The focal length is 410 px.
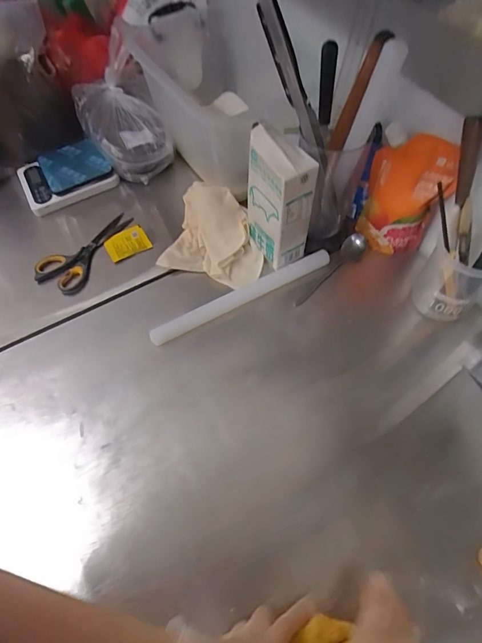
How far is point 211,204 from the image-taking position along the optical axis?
28.41 inches

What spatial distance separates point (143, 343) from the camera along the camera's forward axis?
2.095ft

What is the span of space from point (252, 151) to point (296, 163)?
7.0cm

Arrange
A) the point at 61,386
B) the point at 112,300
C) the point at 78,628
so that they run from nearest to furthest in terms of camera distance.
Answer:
the point at 78,628
the point at 61,386
the point at 112,300

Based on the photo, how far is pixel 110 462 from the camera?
0.549 metres

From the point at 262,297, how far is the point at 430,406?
0.502 m

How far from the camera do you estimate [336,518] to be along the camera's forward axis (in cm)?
83.6

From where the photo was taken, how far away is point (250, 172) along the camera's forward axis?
2.013ft

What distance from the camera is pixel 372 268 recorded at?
0.732m

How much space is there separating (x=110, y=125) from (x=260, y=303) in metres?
0.464

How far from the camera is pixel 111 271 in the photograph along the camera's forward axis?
70.6 centimetres

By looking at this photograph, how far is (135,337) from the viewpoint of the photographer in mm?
646

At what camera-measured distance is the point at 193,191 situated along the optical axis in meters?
0.731

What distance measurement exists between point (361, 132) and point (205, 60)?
504 millimetres

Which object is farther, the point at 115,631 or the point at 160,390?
the point at 160,390

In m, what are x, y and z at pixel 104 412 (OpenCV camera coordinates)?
(-0.196, 0.130, 0.586)

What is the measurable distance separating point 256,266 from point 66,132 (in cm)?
51.5

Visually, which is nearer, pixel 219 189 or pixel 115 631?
pixel 115 631

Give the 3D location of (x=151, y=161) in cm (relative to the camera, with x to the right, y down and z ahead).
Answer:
(-17.5, -31.1, 79.5)

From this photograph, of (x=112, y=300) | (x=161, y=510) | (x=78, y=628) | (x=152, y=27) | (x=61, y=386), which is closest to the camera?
(x=78, y=628)

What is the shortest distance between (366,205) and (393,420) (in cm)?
42.7

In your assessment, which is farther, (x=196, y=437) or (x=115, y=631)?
(x=196, y=437)

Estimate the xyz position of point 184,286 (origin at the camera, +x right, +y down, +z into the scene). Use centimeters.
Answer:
(-9.8, -6.0, 70.2)
